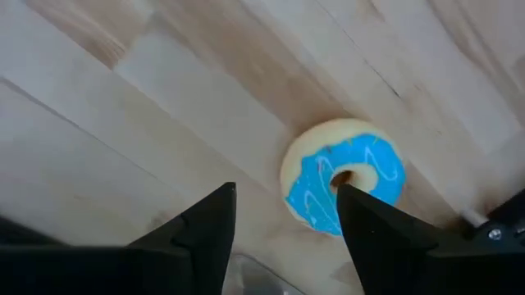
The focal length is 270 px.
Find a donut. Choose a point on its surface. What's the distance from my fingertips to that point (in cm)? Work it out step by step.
Where the fingertips would meet: at (288, 194), depth ~ 10.9 cm
Donut: at (345, 151), depth ~ 16.2 cm
Forward = object depth - fingertip depth = 16.2 - 10.9 = 5.3 cm
Right of the fingertips ~ 4.0 cm
Down from the fingertips ~ -1.7 cm
Distance = sqrt(forward**2 + right**2 + down**2) = sqrt(5.3**2 + 4.0**2 + (-1.7)**2) = 6.9 cm
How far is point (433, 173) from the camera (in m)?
0.21
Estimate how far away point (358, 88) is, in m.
0.18
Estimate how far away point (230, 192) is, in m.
0.09
